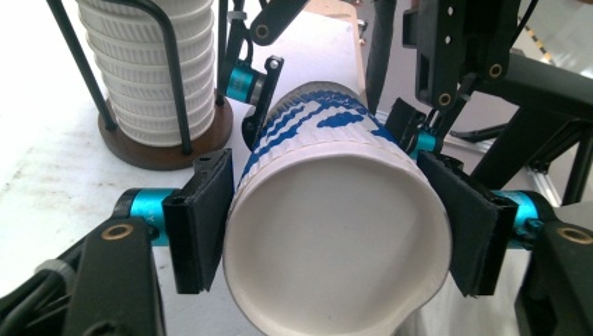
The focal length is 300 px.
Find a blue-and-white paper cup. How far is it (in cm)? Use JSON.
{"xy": [339, 240], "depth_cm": 7.9}
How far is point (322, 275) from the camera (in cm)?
8.2
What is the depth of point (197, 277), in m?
0.076
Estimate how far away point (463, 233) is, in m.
0.080
